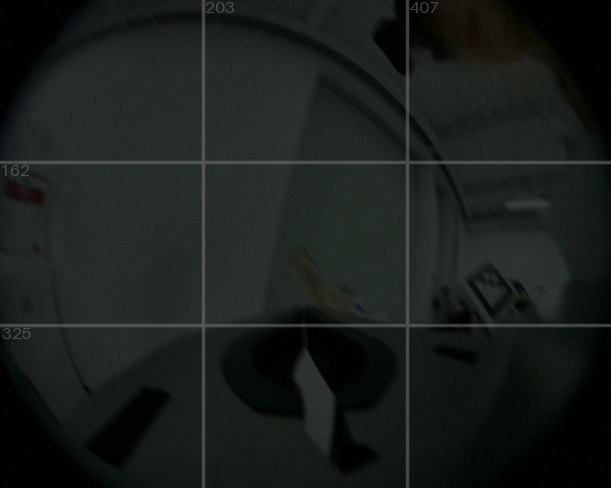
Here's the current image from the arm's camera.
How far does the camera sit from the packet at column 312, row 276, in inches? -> The depth is 8.2 in.
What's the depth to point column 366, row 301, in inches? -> About 37.3 in.
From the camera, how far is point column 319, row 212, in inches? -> 30.7 in, roughly.
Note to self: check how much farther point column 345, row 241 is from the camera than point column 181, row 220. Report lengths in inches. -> My estimate is 19.2 in.
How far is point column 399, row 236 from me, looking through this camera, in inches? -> Depth: 46.4 in.
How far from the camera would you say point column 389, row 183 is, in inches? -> 44.5 in from the camera.
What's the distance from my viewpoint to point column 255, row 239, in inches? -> I'd say 18.9 in.
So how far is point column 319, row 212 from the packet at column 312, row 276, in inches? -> They're about 24.2 in apart.
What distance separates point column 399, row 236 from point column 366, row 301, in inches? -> That's roughly 26.9 in.
